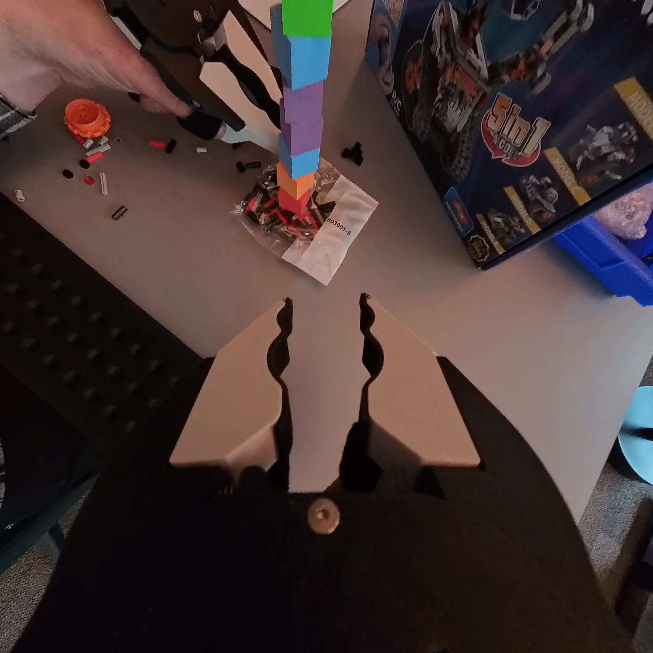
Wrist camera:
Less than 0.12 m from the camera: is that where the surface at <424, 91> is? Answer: no
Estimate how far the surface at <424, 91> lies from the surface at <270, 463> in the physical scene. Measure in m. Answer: 0.368 m
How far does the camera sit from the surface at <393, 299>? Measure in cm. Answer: 29.7 cm
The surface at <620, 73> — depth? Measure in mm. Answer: 152 mm
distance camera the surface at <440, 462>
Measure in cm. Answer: 6.2 cm
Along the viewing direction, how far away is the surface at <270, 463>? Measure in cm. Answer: 7.5 cm
